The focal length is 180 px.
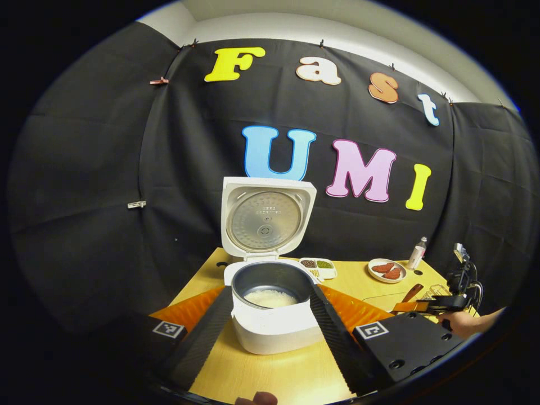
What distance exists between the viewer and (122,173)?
58.6 centimetres

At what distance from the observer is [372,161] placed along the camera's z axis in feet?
2.41

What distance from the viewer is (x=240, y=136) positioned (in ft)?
2.42

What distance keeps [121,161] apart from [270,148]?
68.0cm

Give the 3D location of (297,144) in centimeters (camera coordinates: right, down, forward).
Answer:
(12.1, -28.7, 74.4)

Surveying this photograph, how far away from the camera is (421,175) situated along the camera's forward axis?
2.348ft

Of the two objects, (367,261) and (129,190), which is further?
(367,261)

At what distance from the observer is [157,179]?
74.8cm

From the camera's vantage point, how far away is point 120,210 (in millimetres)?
593

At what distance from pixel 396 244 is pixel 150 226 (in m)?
1.33

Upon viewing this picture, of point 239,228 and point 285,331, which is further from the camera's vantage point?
point 239,228

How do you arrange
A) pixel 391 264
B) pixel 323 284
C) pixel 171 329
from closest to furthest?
pixel 171 329, pixel 323 284, pixel 391 264

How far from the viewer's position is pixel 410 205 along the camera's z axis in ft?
2.46

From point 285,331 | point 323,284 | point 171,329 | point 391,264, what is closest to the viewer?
point 171,329

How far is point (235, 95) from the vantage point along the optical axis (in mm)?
688

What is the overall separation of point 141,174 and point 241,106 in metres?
0.60

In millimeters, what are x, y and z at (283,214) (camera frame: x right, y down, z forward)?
(34, 36, 467)

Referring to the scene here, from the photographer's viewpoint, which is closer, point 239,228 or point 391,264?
point 239,228

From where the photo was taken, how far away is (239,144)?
745 millimetres

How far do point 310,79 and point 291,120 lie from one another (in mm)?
294

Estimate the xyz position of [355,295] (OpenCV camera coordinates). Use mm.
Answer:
(302, 372, 504)

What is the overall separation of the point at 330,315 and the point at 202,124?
882 millimetres

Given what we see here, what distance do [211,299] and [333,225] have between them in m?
0.78
